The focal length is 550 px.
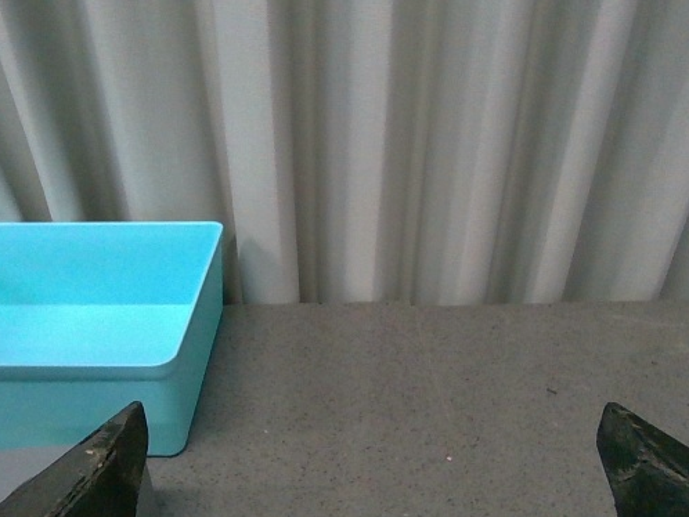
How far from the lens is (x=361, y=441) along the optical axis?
442 millimetres

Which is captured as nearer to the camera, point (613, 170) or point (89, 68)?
point (89, 68)

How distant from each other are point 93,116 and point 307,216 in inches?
9.70

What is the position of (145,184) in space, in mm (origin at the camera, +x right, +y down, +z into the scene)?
(-208, -78, 573)

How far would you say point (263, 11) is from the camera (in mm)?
487

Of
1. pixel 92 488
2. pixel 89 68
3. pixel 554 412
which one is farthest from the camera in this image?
pixel 89 68

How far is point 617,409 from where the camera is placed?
0.318 ft

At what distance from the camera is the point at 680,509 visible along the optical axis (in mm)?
79

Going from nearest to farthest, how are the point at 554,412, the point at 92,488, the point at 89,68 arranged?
1. the point at 92,488
2. the point at 554,412
3. the point at 89,68

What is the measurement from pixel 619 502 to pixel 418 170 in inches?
21.28

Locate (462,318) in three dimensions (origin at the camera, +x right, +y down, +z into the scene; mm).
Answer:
(130, 67, 611)

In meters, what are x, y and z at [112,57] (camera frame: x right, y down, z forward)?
(-0.215, -0.187, 0.511)

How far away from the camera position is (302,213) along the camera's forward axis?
0.608 metres

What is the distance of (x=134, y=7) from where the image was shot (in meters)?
0.499

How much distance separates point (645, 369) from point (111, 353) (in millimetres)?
524

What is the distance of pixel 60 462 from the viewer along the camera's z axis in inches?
3.01

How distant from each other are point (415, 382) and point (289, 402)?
0.391 ft

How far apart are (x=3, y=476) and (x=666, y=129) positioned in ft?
2.103

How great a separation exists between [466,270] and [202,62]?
35.8 cm

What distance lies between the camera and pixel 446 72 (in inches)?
22.34

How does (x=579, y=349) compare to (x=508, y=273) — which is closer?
(x=579, y=349)

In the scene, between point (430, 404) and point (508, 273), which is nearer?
point (430, 404)

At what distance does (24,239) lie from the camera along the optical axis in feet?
1.882
